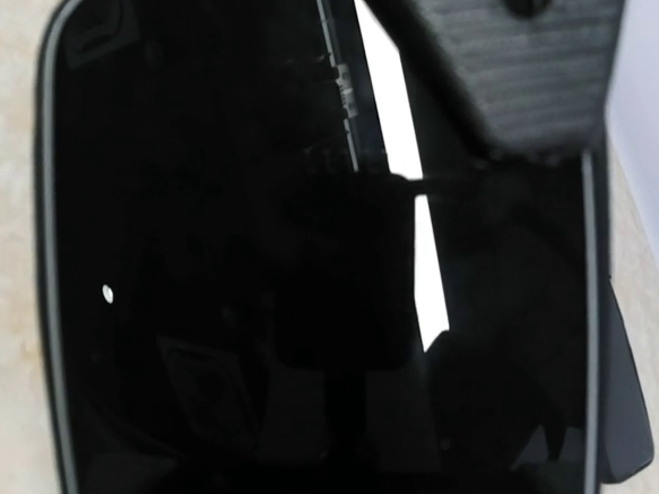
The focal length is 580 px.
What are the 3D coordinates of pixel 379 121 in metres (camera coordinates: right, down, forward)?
(0.006, -0.015, 0.068)

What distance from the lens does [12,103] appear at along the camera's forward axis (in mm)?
206

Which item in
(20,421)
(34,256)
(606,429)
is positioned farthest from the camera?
(606,429)

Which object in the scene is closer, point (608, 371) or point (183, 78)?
point (183, 78)

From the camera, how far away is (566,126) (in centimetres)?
6.3

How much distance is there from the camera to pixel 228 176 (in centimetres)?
6.7

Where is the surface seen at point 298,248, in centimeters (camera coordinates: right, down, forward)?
(-0.4, 0.0, 6.8)

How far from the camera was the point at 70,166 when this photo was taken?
67 mm

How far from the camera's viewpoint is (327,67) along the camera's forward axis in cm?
6.7

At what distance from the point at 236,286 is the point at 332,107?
2.4 centimetres

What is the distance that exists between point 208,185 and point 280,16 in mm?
22

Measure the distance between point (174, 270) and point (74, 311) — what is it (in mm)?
14

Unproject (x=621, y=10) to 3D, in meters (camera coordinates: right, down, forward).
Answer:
(0.035, -0.028, 0.061)

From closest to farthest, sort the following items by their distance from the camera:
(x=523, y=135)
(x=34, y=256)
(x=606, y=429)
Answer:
(x=523, y=135)
(x=34, y=256)
(x=606, y=429)

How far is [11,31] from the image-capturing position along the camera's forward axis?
0.705ft

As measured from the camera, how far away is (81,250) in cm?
6.7

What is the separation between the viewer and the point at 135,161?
67mm

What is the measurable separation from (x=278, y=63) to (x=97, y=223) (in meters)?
0.029

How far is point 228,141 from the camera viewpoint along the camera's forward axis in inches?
2.64

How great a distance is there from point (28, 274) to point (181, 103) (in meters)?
0.152

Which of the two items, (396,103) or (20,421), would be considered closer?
(396,103)

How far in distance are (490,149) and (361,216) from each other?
0.017m

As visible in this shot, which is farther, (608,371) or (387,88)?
(608,371)
